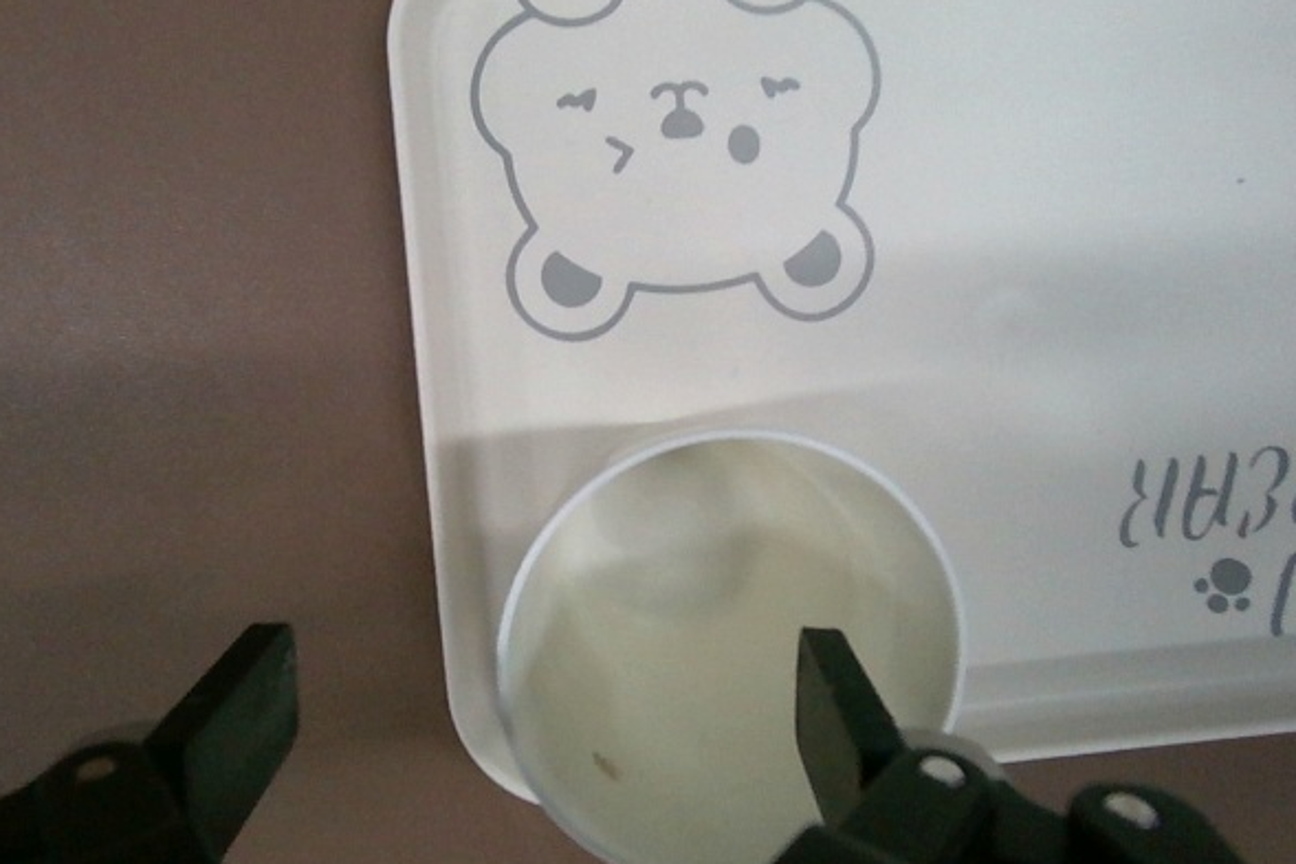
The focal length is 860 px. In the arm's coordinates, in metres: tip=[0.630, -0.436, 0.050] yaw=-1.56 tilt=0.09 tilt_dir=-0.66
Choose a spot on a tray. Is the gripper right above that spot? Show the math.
Tray: at (1118, 148)
Where the gripper would land: (546, 642)
Error right in the image ≈ 0.151 m
Error up in the image ≈ 0.112 m
Image right, in the arm's axes = (cos(yaw), sin(yaw)) = (cos(-1.56), sin(-1.56)) = (0.011, -1.000)
Image up, in the arm's axes = (-sin(yaw), cos(yaw)) = (1.000, 0.011)
Move = error right × image right + error up × image up = 0.151 × (0.011, -1.000) + 0.112 × (1.000, 0.011) = (0.114, -0.150) m
New position = tip + move = (0.630, -0.436) + (0.114, -0.150) = (0.744, -0.586) m
Length of the move = √(0.114² + (-0.150)²) = 0.188 m
Lined up (within 0.02 m)? 0.188 ≥ 0.02, so no
